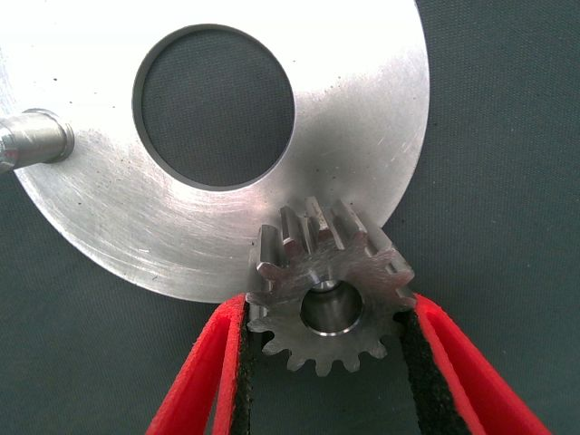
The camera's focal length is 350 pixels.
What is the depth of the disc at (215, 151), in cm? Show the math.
Real span: about 11.2 cm
Edge pixels: (73, 151), (420, 151)
Span in the image = 420 - 73 = 347 px
Depth = focal length * real span / span in the image = 350 * 11.2 / 347 = 11.3 cm
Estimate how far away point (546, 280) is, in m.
0.143
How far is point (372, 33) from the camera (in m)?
0.104
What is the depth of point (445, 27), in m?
0.109
